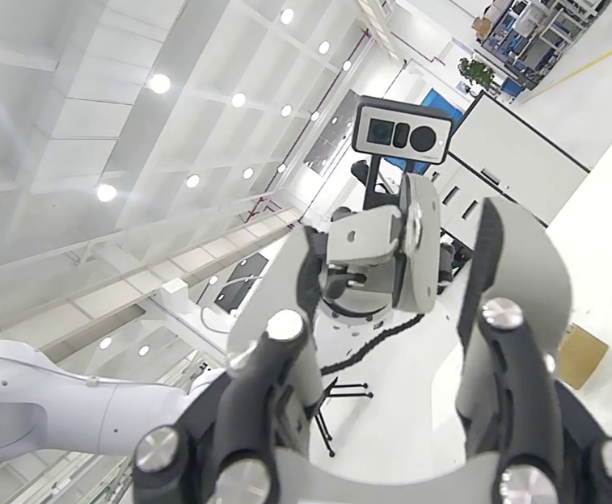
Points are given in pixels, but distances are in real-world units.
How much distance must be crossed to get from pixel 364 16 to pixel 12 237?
6.053m

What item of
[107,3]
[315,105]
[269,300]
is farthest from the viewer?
[315,105]

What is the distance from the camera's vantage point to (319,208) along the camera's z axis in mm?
7783

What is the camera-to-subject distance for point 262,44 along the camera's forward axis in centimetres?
549.9

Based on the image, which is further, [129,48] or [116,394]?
[129,48]

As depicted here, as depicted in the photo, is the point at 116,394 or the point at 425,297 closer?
the point at 425,297

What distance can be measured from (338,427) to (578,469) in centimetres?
359.6

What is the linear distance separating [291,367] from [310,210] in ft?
25.883

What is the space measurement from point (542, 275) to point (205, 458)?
0.290 feet

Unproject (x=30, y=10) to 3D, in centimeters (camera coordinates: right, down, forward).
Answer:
(-219.7, -192.0, 316.3)

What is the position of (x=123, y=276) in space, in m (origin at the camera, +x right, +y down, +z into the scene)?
(-2.548, 0.340, 5.877)

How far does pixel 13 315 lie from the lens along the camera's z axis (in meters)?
4.941

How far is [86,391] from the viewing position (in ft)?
1.726

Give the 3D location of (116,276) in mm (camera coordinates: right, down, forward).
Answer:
(-2616, 337, 5833)

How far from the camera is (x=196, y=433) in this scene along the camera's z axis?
0.089 m

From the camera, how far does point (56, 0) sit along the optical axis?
129.01 inches

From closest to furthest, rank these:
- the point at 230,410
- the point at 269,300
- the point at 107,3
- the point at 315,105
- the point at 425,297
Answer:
1. the point at 230,410
2. the point at 269,300
3. the point at 425,297
4. the point at 107,3
5. the point at 315,105

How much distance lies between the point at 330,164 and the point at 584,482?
24.937 ft

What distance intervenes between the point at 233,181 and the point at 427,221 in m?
6.949

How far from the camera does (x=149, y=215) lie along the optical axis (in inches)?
226.35

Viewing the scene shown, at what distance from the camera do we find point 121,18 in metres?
3.456

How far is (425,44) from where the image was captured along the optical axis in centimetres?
635.8

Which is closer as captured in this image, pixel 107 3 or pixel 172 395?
pixel 172 395
